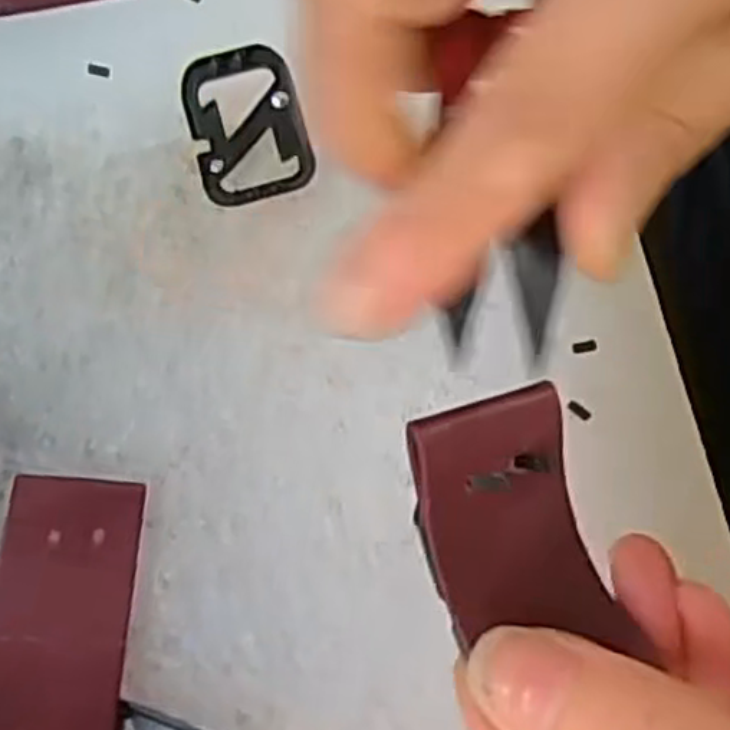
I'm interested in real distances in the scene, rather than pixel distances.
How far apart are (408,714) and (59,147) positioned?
154mm

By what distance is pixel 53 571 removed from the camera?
8.12 inches

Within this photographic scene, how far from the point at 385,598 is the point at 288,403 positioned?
0.047m

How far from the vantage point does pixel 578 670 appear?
0.475 feet

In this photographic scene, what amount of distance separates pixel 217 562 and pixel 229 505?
0.039 feet

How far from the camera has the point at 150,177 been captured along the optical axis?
23.5cm

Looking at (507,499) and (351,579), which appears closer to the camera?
(507,499)

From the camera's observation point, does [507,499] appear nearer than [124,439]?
Yes

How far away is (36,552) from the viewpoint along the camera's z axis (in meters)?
0.207

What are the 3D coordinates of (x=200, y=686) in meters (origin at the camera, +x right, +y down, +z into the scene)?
(-0.034, 0.065, 0.212)

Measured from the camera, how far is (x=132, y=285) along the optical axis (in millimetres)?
230

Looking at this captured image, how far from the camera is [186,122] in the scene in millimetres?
234

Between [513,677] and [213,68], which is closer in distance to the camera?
[513,677]

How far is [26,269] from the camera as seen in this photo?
9.09 inches

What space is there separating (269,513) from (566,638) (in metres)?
0.086

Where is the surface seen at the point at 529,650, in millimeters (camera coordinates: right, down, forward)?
(24, 41, 149)

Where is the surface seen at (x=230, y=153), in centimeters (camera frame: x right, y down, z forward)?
(-3.3, -5.2, 23.1)

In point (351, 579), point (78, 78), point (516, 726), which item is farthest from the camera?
point (78, 78)

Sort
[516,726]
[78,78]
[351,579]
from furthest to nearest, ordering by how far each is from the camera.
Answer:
[78,78], [351,579], [516,726]

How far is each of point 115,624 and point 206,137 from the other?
0.111 meters

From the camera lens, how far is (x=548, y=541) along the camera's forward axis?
0.163 m

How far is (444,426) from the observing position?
0.512 feet
